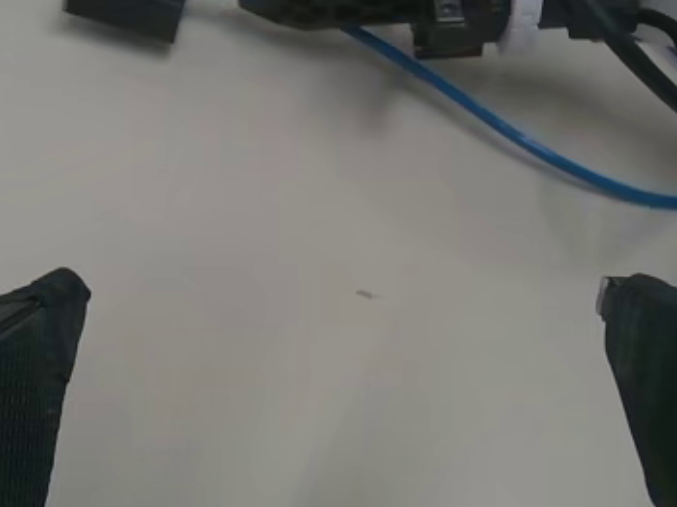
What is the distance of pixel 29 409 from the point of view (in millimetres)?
81

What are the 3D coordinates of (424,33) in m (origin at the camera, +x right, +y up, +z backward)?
(0.033, 0.086, -0.300)

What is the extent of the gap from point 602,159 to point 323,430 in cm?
20.4

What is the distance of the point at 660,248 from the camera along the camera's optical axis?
30.8 cm

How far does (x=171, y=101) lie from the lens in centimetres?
27.1

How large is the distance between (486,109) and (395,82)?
4.0 cm

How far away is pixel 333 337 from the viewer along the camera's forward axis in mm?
223

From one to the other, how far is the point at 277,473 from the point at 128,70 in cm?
16.3

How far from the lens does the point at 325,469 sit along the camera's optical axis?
0.192m

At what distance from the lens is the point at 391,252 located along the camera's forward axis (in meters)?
0.258

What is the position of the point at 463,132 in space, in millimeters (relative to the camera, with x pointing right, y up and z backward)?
(51, 50, -319)

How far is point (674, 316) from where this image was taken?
0.291 feet

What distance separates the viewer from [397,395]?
217 millimetres

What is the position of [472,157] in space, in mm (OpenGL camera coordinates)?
(53, 38, -309)

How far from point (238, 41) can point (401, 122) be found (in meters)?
0.075

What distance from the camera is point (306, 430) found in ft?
0.647
